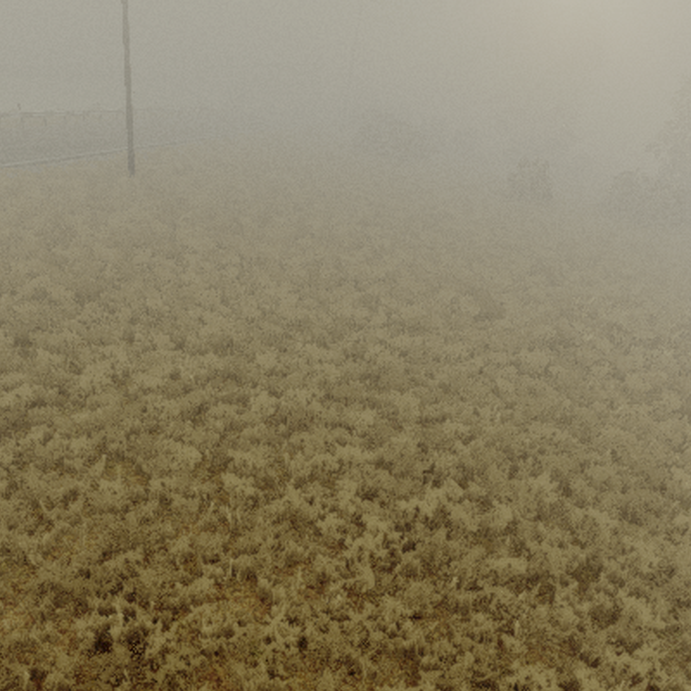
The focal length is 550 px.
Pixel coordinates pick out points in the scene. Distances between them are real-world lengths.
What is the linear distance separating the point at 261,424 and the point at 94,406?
3100mm

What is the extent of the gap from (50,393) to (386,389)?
6.75 m

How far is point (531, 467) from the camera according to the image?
1030cm

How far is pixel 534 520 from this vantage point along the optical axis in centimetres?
929

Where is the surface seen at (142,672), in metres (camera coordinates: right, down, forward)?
(-2.32, 3.73, 5.78)

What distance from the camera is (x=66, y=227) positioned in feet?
63.1

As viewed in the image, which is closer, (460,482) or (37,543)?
(37,543)

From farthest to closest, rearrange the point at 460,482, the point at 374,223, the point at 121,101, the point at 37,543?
the point at 121,101, the point at 374,223, the point at 460,482, the point at 37,543

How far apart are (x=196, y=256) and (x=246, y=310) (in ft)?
14.7

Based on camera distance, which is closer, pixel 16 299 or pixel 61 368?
pixel 61 368

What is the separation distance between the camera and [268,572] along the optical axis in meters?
6.93

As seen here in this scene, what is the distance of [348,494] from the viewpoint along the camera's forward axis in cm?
817

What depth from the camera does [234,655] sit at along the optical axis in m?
6.14

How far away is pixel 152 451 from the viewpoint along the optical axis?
8.91 metres

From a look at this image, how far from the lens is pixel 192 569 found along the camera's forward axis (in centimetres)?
724

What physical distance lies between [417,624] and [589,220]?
3299 centimetres

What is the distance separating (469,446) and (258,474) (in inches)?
166

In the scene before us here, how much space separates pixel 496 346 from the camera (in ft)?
49.5

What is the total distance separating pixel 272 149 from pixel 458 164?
1685 cm

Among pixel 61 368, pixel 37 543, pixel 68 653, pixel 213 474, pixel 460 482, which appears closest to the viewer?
pixel 68 653

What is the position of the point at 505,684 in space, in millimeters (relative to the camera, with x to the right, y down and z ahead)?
(1872, 3970, 6013)

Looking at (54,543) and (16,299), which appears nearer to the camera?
(54,543)

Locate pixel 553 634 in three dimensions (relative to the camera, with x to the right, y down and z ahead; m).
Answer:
(2.77, 3.86, 6.95)
